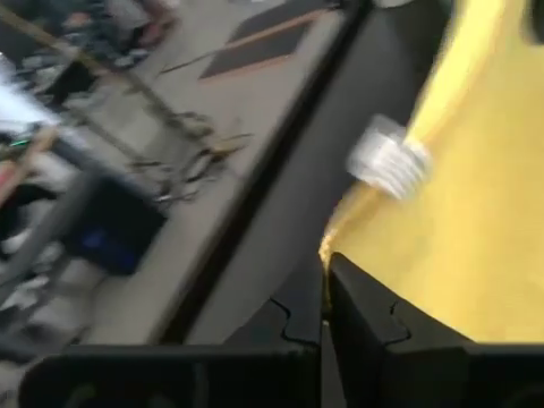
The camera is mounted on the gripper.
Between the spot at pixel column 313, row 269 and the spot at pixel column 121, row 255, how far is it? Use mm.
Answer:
roughly 2472 millimetres
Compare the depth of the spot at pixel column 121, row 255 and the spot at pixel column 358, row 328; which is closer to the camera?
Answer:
the spot at pixel column 358, row 328
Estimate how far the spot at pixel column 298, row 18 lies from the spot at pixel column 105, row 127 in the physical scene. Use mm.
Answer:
roughly 1851 millimetres
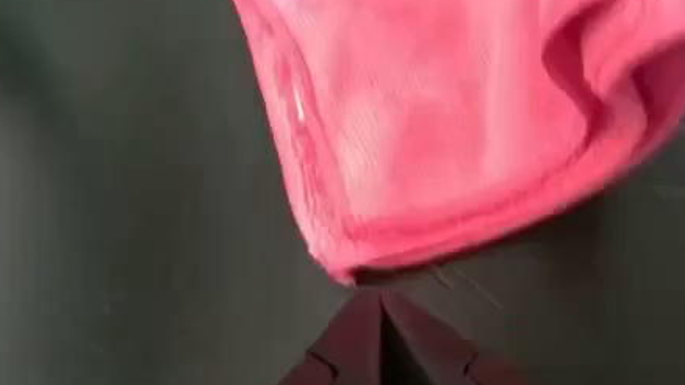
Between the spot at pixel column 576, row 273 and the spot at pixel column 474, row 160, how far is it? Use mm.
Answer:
roughly 41 millimetres
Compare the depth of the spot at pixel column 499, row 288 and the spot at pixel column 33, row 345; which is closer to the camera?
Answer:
the spot at pixel column 499, row 288
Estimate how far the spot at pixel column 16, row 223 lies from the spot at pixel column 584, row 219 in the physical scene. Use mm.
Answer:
roughly 200 millimetres
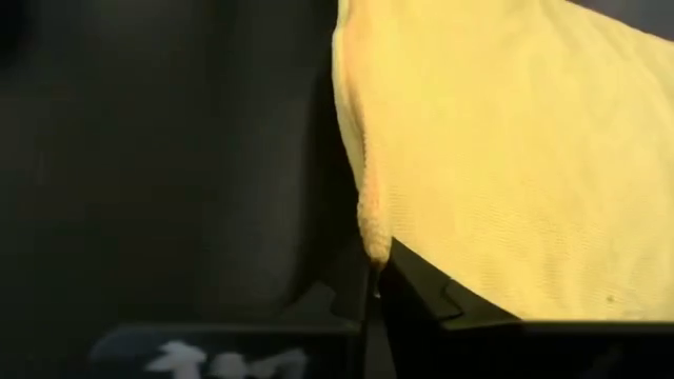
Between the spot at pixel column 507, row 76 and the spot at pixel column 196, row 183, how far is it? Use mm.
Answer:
roughly 208 millimetres
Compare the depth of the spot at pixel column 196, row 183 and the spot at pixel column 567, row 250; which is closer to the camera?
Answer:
the spot at pixel column 196, row 183
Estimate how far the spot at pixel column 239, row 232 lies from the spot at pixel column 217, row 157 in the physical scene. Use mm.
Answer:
roughly 35 millimetres
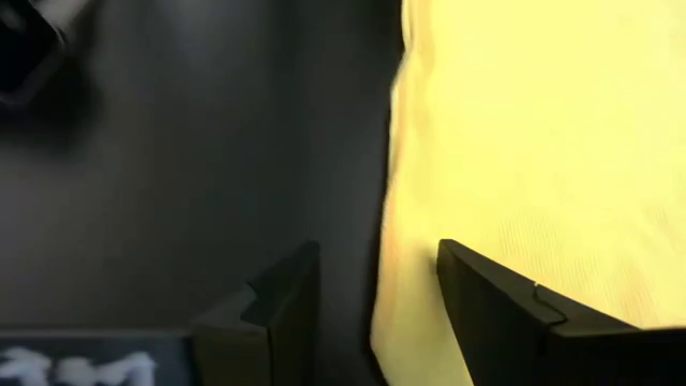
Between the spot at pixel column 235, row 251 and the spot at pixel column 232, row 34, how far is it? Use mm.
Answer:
roughly 118 millimetres
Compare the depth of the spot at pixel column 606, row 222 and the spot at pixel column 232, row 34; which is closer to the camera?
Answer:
the spot at pixel column 606, row 222
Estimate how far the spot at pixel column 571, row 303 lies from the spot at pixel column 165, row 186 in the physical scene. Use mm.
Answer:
roughly 137 millimetres
